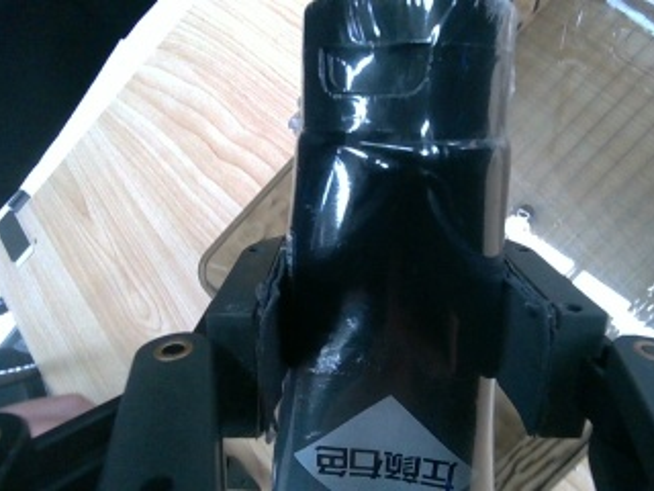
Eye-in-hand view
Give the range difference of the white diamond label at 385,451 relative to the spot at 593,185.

-14 cm

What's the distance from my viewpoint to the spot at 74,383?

32 cm

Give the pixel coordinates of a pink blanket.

no pink blanket visible

